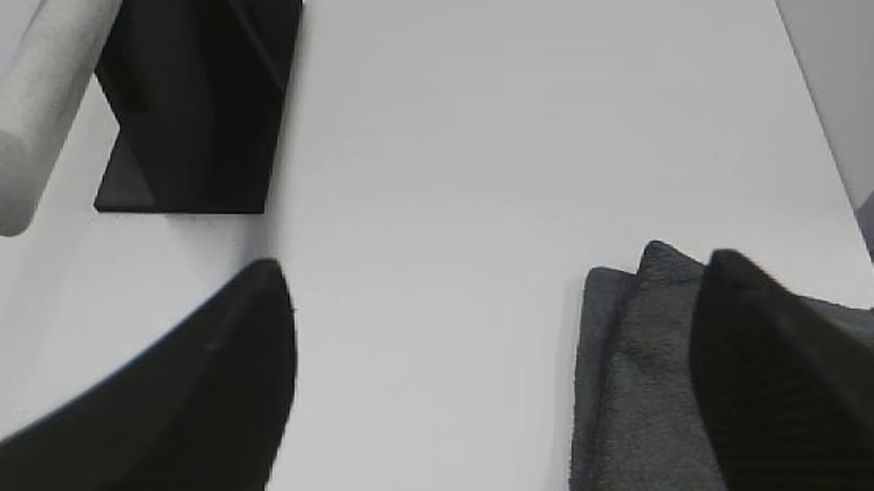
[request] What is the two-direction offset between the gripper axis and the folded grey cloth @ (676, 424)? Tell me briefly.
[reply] Go 8 cm right and 16 cm down.
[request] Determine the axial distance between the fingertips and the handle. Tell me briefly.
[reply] Roughly 13 cm ahead of the tips.
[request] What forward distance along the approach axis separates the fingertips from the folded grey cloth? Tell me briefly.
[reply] That'd be 15 cm.
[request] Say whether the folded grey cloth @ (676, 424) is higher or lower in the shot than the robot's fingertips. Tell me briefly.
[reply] The folded grey cloth @ (676, 424) is lower in the shot.
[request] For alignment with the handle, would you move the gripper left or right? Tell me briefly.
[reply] Hmm, left.
